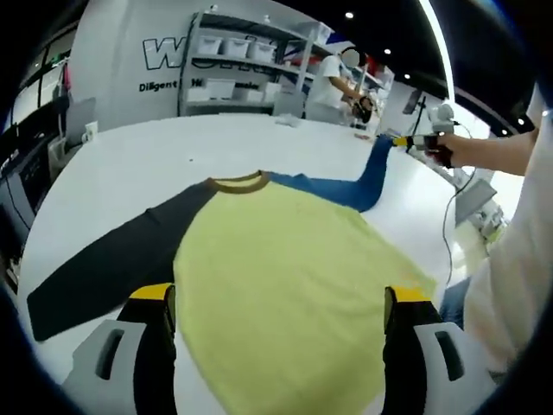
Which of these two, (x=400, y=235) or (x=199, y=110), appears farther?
(x=199, y=110)

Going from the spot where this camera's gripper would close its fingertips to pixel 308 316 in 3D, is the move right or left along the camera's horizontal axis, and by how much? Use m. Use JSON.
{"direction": "right", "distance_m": 0.034}

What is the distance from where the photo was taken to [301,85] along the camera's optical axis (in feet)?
7.016

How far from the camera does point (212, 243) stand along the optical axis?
0.763 ft

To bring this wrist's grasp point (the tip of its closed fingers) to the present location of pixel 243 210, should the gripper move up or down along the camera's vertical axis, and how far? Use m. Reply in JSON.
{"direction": "up", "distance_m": 0.045}

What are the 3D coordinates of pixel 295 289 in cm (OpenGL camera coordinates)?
(1.8, -10.0, -20.8)

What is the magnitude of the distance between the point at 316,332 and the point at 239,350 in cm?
8.5

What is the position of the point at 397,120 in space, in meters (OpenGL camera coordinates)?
(2.958, 2.169, -3.544)

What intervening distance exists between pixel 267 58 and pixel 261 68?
2.264 ft

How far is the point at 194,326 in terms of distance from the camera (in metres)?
0.143

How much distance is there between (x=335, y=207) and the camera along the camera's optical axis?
363mm

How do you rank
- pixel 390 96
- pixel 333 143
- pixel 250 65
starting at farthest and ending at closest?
pixel 390 96
pixel 250 65
pixel 333 143

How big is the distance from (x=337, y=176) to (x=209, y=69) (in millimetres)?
2523

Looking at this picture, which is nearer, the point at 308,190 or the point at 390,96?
the point at 308,190

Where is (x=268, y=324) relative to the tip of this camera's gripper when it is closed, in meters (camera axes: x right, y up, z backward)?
(-0.010, -0.074, -0.041)

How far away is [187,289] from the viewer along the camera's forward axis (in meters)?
0.172

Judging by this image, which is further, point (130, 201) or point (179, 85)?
point (179, 85)

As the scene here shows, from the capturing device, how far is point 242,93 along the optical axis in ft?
6.821

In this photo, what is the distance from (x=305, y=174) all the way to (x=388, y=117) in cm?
477.1

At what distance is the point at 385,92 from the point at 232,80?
393.7 centimetres

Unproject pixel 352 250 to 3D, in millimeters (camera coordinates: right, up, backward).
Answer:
(118, -71, -281)

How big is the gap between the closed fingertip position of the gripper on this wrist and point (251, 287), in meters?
0.091

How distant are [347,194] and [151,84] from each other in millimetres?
2615

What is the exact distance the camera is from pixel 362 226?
0.334 meters

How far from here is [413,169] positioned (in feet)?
3.191

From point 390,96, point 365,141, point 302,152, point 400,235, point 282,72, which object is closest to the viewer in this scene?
point 400,235

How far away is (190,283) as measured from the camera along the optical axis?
0.586 ft
